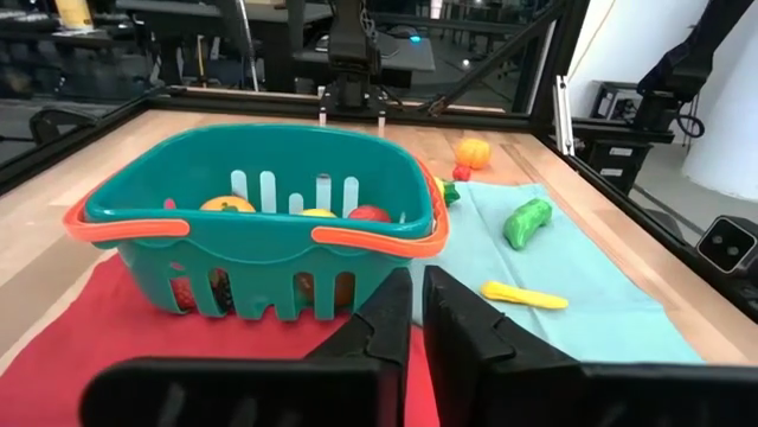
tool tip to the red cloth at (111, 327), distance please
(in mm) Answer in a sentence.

Right now, the red cloth at (111, 327) is 256 mm from the gripper tips.

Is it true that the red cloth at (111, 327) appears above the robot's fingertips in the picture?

Nope.

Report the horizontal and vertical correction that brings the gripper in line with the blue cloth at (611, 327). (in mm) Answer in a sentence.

Pointing the fingers straight at the blue cloth at (611, 327) calls for a shift of 172 mm right and 130 mm down.

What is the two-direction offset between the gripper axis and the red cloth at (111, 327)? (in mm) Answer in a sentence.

The alignment correction needed for the red cloth at (111, 327) in the gripper's frame is 198 mm left and 106 mm down.

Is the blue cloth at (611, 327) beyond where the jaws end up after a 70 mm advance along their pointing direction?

yep

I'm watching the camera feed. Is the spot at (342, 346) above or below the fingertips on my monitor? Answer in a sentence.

The spot at (342, 346) appears below the fingertips in the photo.

